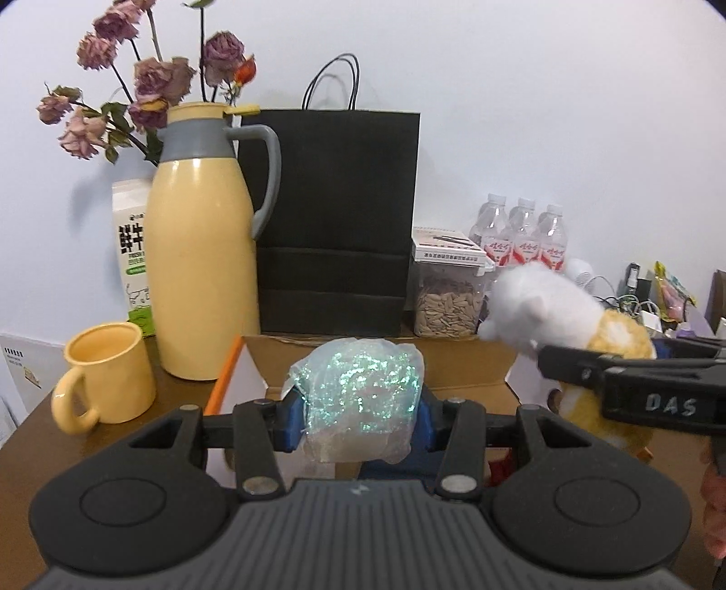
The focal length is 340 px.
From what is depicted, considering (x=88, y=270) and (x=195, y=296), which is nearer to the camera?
(x=195, y=296)

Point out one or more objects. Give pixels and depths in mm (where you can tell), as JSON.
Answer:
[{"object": "tall yellow thermos jug", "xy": [199, 272], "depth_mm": 326}, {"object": "open cardboard box", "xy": [462, 363], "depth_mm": 373}, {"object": "black paper bag", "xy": [336, 218], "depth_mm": 459}, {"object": "brown table", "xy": [32, 422]}, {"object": "yellow mug", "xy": [106, 374], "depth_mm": 251}, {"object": "milk carton", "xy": [133, 253], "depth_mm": 394}]

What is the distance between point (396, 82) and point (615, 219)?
541 mm

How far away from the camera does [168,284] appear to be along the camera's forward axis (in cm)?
32.3

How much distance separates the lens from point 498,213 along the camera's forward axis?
54.1cm

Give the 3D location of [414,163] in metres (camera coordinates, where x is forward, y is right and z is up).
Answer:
(0.422, 0.072, 0.186)

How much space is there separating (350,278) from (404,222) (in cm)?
11.1

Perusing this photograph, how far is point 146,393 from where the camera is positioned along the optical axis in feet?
0.982

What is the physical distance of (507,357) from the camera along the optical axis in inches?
14.94

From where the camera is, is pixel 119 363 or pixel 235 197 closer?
pixel 119 363

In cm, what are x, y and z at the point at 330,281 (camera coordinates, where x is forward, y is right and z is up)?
(48.7, -4.4, 3.1)

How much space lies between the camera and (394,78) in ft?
1.565

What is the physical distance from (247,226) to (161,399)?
219mm

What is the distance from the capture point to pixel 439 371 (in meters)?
0.374

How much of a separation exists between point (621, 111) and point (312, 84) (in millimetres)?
652

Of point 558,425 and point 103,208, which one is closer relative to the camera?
point 558,425

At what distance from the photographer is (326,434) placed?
124 millimetres

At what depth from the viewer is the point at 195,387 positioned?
0.350m
